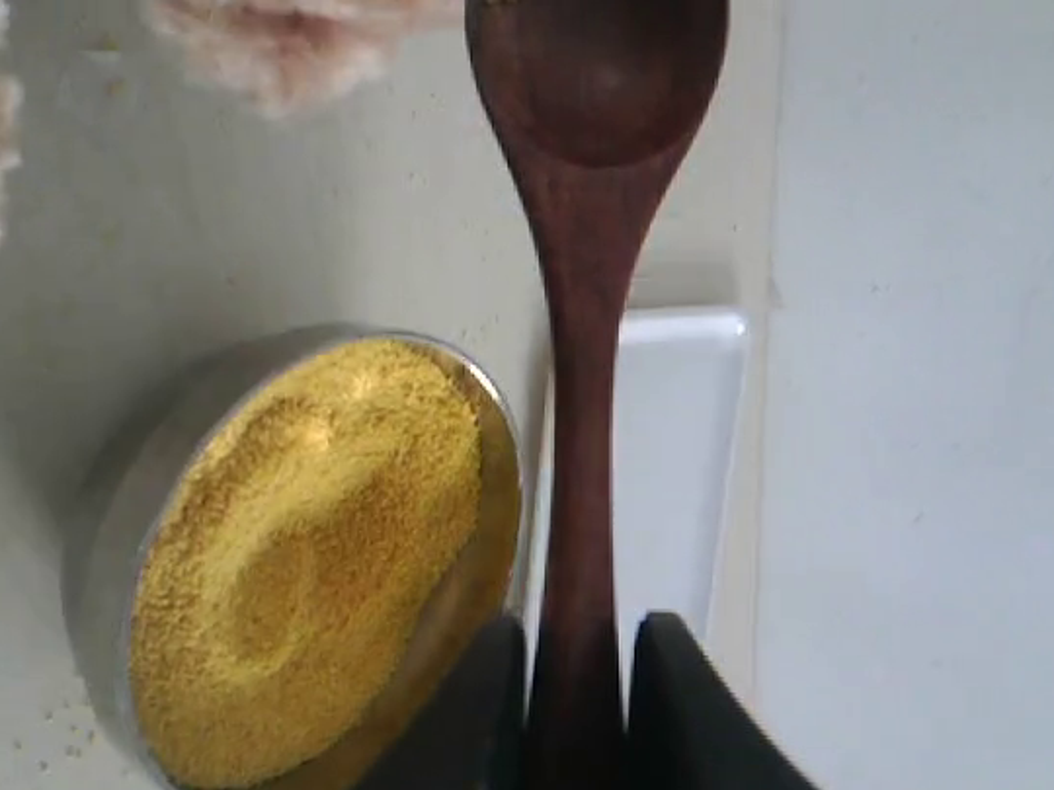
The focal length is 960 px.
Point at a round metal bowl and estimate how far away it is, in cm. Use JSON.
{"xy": [139, 469], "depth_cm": 21.6}
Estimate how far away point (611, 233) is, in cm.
12.2
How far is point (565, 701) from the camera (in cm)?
10.1
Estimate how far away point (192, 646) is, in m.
0.239
